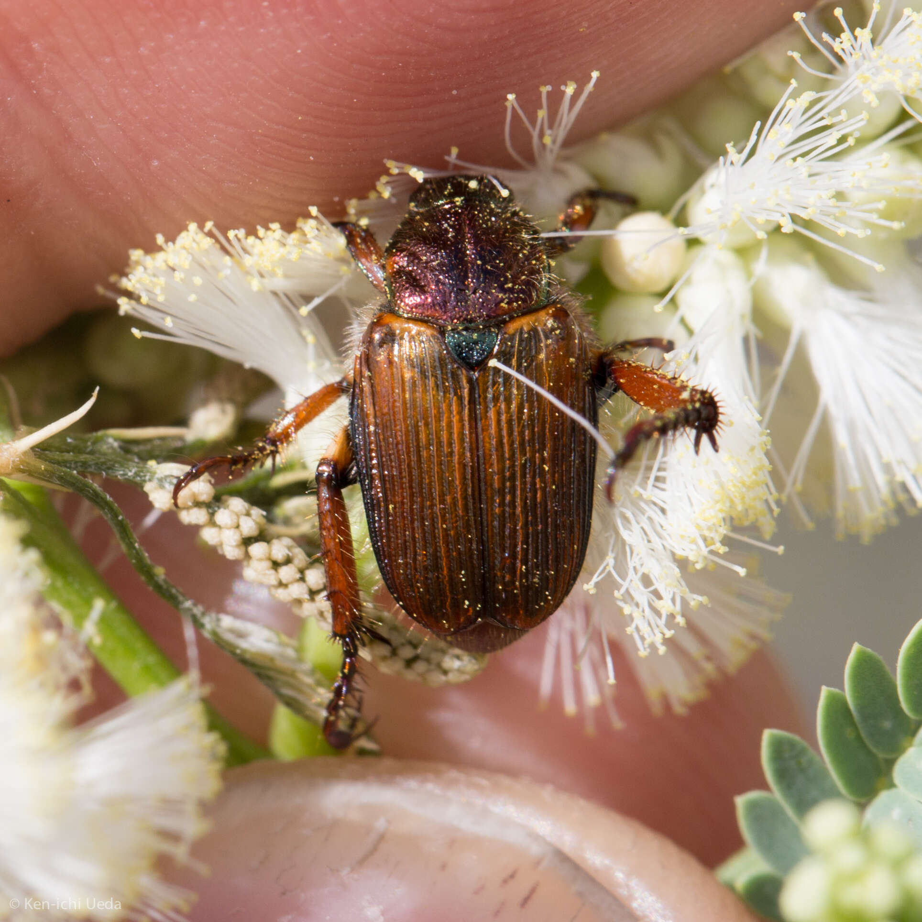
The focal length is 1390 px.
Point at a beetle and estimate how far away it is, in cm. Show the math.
Location: (473, 424)
Edges: (348, 742), (519, 207)
Size in pixels = sqrt((519 - 348)^2 + (742 - 207)^2) = 562 px
Real size: about 1.3 cm
Distance = focal length * real size / size in pixels = 1390 * 1.3 / 562 = 3.2 cm
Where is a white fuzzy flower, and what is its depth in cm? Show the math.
Location: (692, 509)
Edges: (670, 704), (726, 251)
Size in pixels = sqrt((726 - 670)^2 + (704 - 251)^2) = 456 px
Real size: about 1.1 cm
Distance = focal length * real size / size in pixels = 1390 * 1.1 / 456 = 3.4 cm
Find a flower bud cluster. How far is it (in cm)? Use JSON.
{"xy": [301, 577], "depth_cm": 3.2}
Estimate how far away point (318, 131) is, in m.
0.032
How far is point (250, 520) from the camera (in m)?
0.031
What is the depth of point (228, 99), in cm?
3.1
